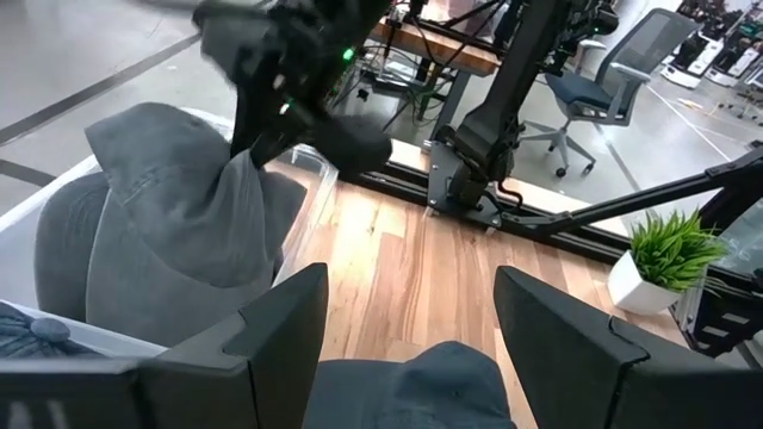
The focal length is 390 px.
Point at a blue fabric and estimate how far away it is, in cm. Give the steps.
Position in the image: (576, 89)
Edge pixels: (548, 85), (607, 93)
Size in pixels = √((607 − 548)² + (93 − 85)²) = 60 px
Actual size ≈ 41.9 cm
Distance from the camera = focal length × actual size ÷ size in pixels = 390 × 41.9 ÷ 60 = 272.4 cm
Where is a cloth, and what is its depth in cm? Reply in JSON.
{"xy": [438, 391], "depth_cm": 34.2}
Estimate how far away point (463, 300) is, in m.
0.51
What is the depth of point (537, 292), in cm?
8.7
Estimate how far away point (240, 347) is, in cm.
6.1
